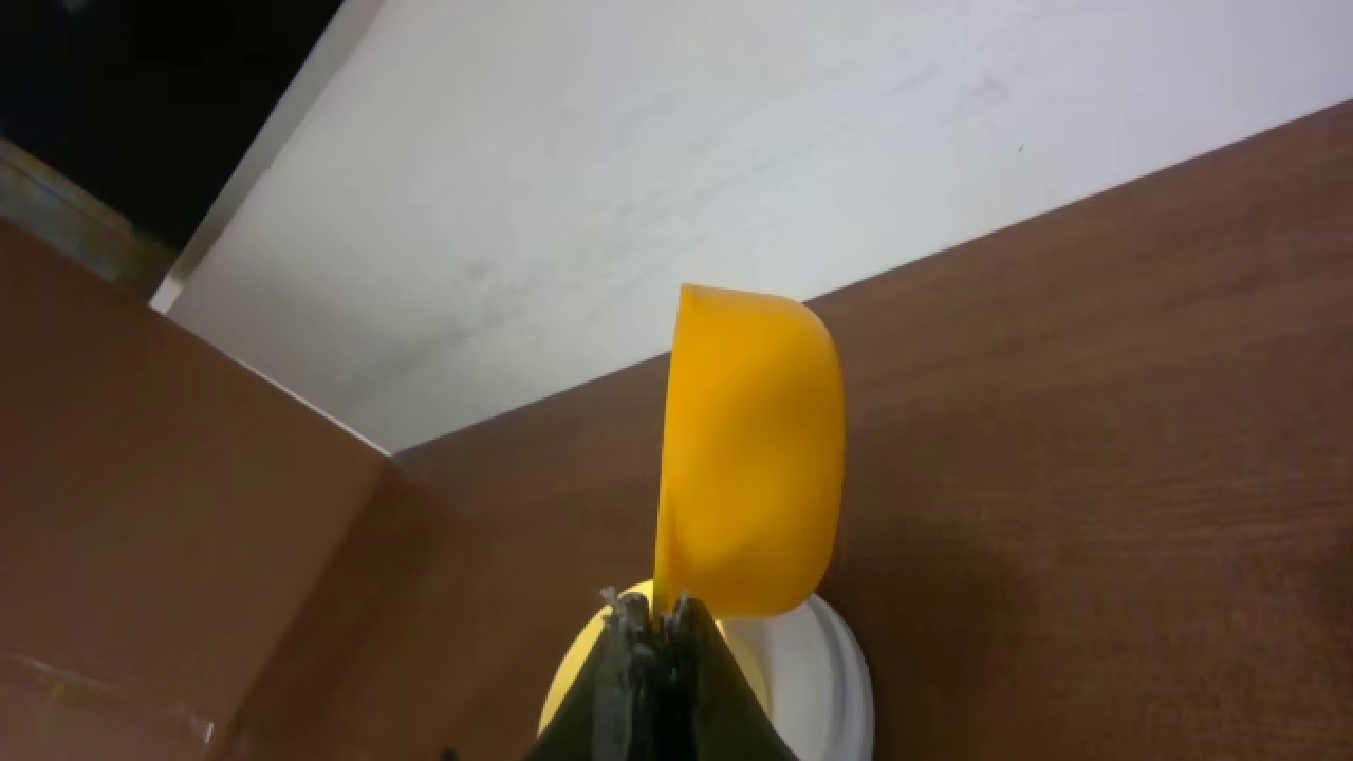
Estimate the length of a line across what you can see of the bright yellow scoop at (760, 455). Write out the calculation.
Physical size ≈ 2.9 cm
Edges: (665, 448), (842, 462)
Apparent size = √((842 - 665)² + (462 - 448)²) = 178 px
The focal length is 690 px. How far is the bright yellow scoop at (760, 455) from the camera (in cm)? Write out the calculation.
Depth = focal length × physical size / apparent size = 690 × 2.9 / 178 = 11.2 cm
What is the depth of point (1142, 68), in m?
0.370
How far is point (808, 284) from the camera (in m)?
0.559
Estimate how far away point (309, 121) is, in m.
0.583
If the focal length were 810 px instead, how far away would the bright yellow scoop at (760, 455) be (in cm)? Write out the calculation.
Depth = focal length × physical size / apparent size = 810 × 2.9 / 178 = 13.2 cm
